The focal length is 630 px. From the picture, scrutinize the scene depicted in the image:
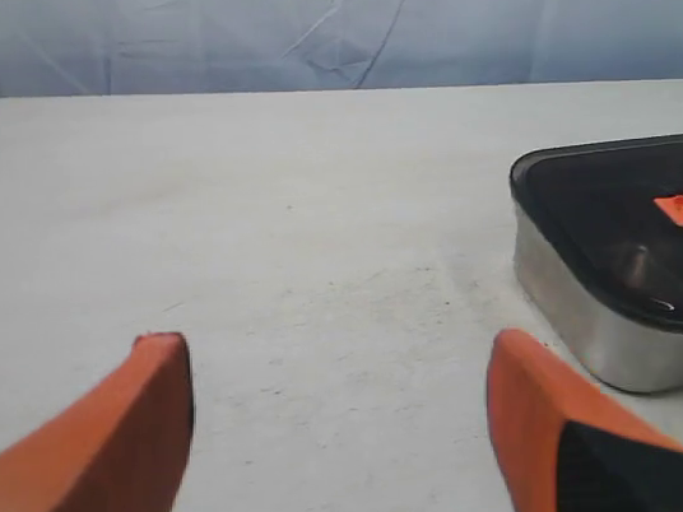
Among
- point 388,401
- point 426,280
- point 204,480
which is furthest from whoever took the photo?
point 426,280

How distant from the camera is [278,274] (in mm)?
435

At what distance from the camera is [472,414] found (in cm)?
34.6

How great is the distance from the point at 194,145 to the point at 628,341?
1.336ft

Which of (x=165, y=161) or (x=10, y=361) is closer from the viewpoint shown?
(x=10, y=361)

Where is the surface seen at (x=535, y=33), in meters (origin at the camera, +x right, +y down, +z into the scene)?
(0.239, -0.273, 0.762)

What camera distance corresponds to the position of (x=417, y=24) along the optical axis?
73.7 centimetres

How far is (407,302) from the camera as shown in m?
0.42

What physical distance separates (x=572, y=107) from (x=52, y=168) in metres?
0.54

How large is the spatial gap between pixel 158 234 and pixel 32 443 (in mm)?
399

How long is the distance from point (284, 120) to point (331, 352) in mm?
330

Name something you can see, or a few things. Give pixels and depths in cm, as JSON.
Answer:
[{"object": "lunch box", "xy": [590, 335], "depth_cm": 34.6}]

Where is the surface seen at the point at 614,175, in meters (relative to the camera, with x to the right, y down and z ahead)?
(0.178, -0.053, 0.411)

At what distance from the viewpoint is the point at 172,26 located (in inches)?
27.65

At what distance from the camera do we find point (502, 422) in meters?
0.11

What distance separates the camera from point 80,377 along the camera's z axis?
1.164 ft

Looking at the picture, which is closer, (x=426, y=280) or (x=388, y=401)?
(x=388, y=401)

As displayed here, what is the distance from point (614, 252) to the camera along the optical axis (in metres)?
0.35
